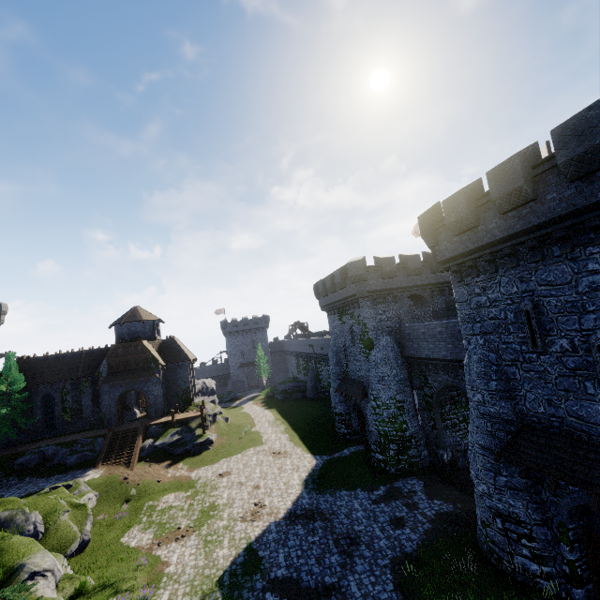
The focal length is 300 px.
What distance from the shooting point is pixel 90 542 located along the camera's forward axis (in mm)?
19219

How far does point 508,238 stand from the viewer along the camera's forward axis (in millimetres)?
12172

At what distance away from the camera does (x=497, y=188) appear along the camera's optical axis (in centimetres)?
1178

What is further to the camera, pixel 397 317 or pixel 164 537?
pixel 397 317

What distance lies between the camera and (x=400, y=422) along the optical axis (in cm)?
2353

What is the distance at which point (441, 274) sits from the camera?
27531 millimetres

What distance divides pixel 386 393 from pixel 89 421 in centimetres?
3417

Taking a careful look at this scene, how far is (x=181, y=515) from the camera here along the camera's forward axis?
2092 centimetres

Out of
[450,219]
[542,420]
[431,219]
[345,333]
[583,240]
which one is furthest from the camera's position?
[345,333]

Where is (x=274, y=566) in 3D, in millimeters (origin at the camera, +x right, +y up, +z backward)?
(-1290, -13350, -15016)

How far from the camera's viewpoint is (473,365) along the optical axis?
1462 cm

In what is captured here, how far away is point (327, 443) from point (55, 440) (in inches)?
1111

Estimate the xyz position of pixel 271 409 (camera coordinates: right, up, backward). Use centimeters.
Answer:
(-459, -1754, -4819)

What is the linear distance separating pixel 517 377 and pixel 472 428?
358 cm

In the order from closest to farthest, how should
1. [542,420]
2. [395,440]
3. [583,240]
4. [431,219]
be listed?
[583,240] < [542,420] < [431,219] < [395,440]

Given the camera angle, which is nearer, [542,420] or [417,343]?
[542,420]

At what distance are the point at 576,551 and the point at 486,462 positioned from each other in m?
3.78

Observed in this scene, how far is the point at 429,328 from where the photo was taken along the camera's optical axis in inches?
875

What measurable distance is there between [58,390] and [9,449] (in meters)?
6.71

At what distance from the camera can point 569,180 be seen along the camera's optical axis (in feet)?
31.6

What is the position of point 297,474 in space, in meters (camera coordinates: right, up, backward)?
(-0.19, -14.32, -24.58)

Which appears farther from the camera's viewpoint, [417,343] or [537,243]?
[417,343]

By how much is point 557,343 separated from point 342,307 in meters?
19.8
